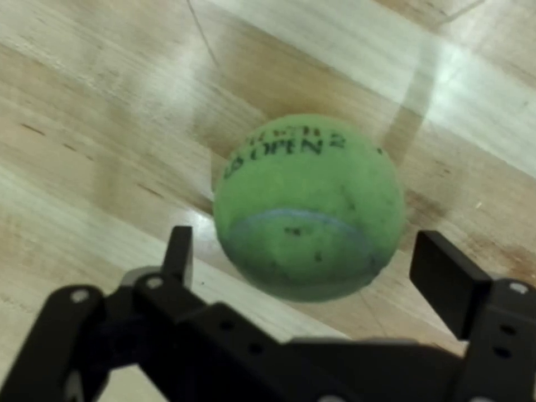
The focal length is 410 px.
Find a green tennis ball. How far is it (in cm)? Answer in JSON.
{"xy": [308, 206], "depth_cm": 11.6}
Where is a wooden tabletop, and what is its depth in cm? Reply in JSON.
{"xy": [12, 223], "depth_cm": 21.5}
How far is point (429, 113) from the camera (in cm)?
16.3
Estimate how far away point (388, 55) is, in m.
0.157
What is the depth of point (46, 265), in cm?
22.3
